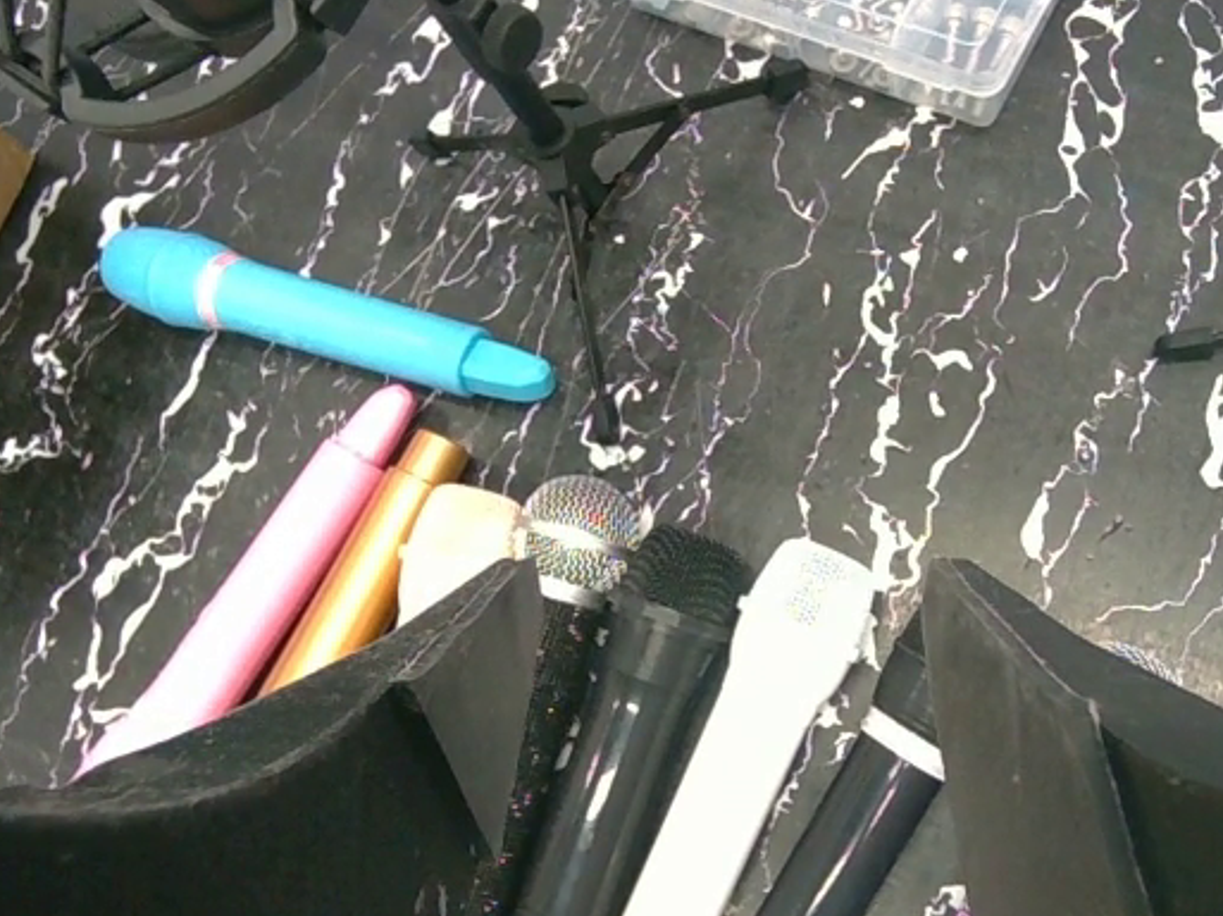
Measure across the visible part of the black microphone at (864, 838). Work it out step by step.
Actual span ≈ 3.2 cm
Edges: (815, 812), (897, 856)
Span in pixels = √((897 - 815)² + (856 - 812)²) = 93 px
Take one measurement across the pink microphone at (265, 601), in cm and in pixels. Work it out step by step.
Actual span ≈ 3.4 cm
Edges: (230, 574), (292, 621)
Span in pixels = √((292 - 230)² + (621 - 574)²) = 78 px
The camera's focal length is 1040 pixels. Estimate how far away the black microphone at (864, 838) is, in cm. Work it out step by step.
Distance = focal length × actual span / span in pixels = 1040 × 3.2 / 93 = 35.8 cm
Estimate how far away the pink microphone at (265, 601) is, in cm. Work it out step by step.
Distance = focal length × actual span / span in pixels = 1040 × 3.4 / 78 = 45.3 cm
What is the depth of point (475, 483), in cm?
46.3
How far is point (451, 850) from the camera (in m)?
0.104
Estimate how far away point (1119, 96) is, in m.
0.448
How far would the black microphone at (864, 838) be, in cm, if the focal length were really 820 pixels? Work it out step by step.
Distance = focal length × actual span / span in pixels = 820 × 3.2 / 93 = 28.2 cm
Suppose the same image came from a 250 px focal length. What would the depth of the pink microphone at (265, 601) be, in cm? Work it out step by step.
Distance = focal length × actual span / span in pixels = 250 × 3.4 / 78 = 10.9 cm
